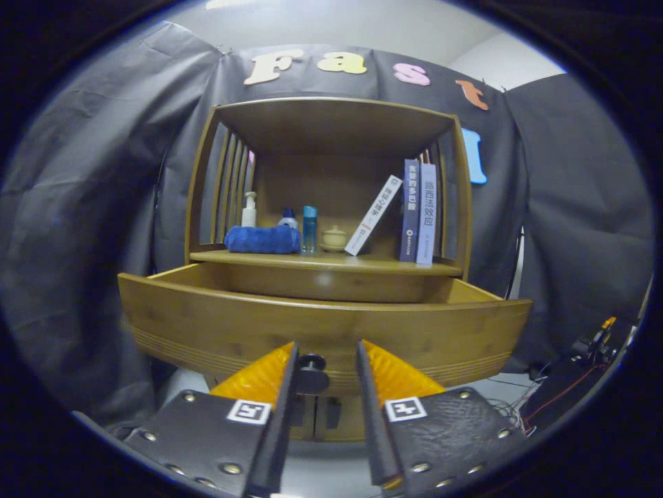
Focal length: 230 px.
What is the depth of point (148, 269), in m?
0.64
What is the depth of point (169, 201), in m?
0.65
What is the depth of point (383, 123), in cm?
47.6
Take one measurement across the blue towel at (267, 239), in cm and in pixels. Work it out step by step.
Actual span ≈ 17.9 cm
Opposite edges: (224, 239), (300, 239)
Span in the image = 300 - 224 = 76 px
